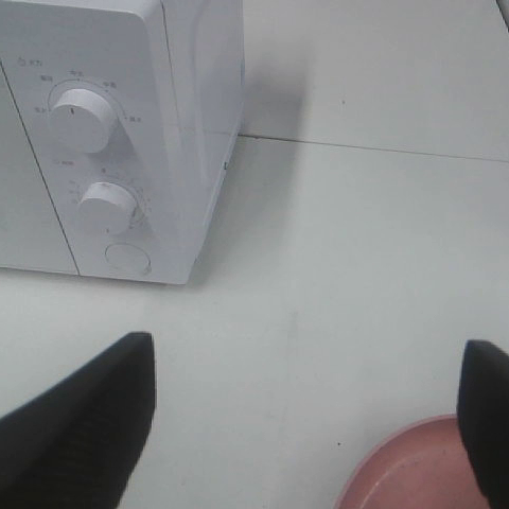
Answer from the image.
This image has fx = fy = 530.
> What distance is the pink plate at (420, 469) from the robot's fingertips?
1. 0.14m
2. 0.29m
2.
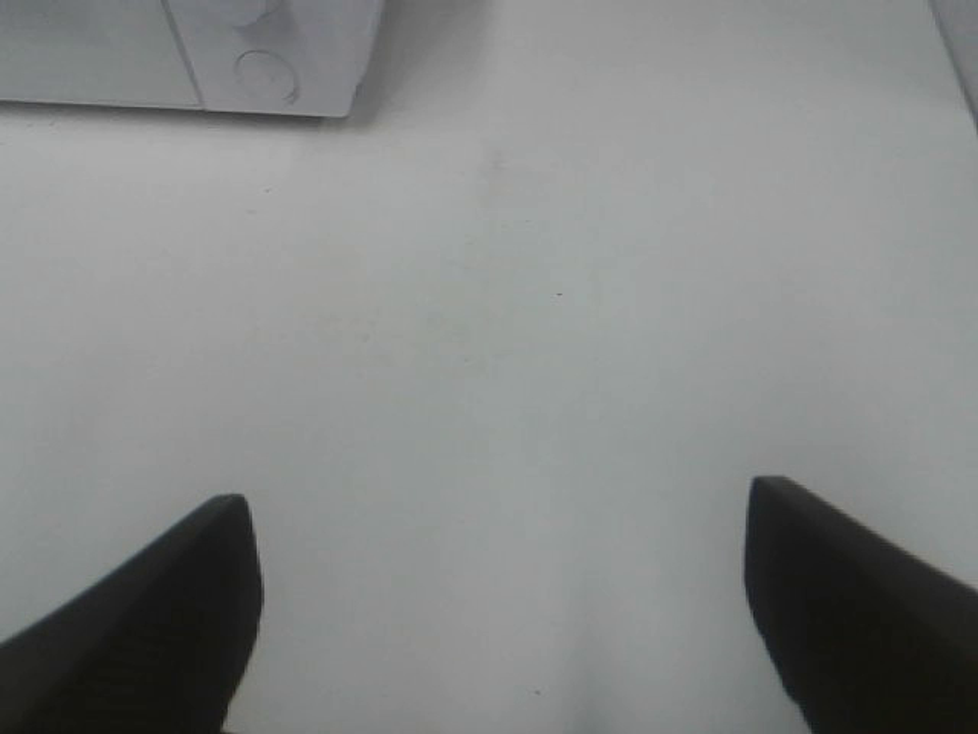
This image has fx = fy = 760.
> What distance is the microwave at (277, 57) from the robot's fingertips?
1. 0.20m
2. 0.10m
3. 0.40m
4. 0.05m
3.
